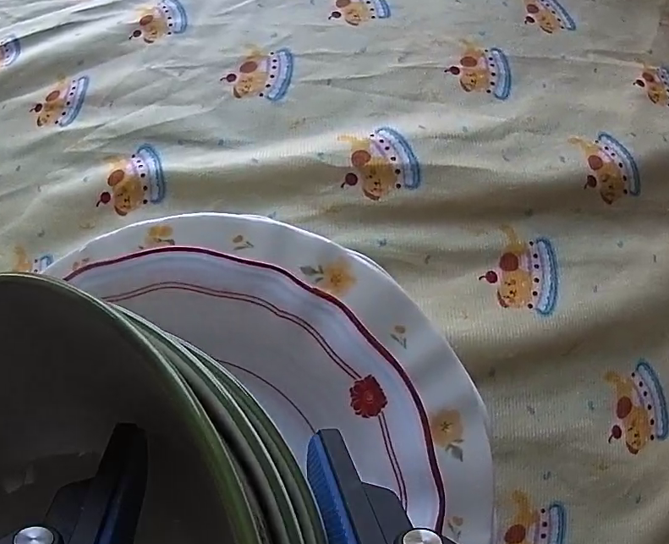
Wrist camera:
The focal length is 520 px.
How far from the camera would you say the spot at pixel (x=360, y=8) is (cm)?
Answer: 27.5 cm
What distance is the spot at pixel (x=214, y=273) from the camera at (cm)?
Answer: 16.9 cm
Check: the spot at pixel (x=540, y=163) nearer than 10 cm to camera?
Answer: no
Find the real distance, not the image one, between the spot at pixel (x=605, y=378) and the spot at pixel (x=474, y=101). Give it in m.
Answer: 0.145 m
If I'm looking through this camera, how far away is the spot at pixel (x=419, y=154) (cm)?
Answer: 23.4 cm
